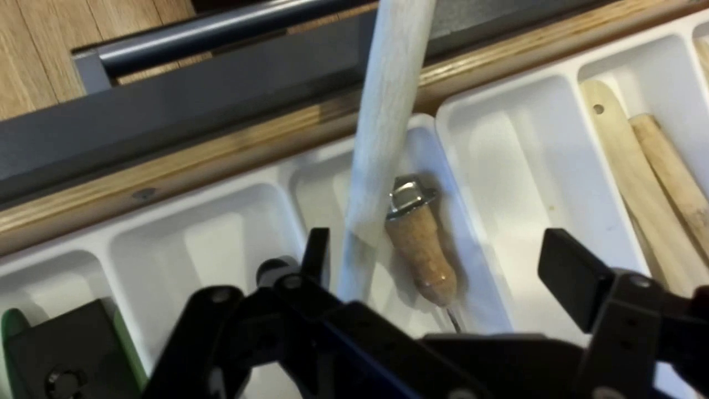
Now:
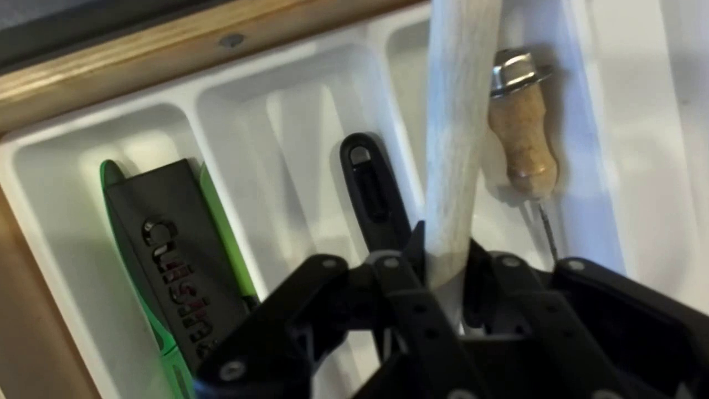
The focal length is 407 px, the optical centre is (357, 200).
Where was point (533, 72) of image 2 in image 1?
[420, 196]
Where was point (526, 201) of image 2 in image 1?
[436, 308]
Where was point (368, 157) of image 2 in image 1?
hidden
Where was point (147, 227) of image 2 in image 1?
[52, 378]
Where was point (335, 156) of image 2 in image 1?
[252, 277]
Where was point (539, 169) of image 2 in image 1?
[440, 278]
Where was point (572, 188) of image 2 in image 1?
[471, 293]
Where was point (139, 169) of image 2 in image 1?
[48, 315]
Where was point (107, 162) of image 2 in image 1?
[11, 311]
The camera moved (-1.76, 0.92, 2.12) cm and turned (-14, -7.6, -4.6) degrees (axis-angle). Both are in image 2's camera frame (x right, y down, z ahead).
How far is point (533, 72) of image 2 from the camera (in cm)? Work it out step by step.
In image 1: (420, 196)
Lens distortion: small
Without the rotation = (420, 196) rotated by (14, 7.6, 4.6) degrees = (484, 100)
Shift in x = 484 − 533 = -49 px
Pixels from centre = 484 − 357 = 127 px
Depth = (focal length × move right − pixels from centre × move ahead) / shift = (407 × (-1.76) − 127 × 2.12) / (-49) = (-716.32 − 269.24) / (-49) = -985.56 / (-49) = 20.1 cm
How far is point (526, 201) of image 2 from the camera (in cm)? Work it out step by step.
In image 1: (436, 308)
Lens distortion: small
Without the rotation = (436, 308) rotated by (14, 7.6, 4.6) degrees = (485, 216)
Shift in x = 485 − 526 = -41 px
Pixels from centre = 485 − 357 = 128 px
Depth = (focal length × move right − pixels from centre × move ahead) / shift = (407 × (-1.76) − 128 × 2.12) / (-41) = (-716.32 − 271.36) / (-41) = -987.68 / (-41) = 24.1 cm
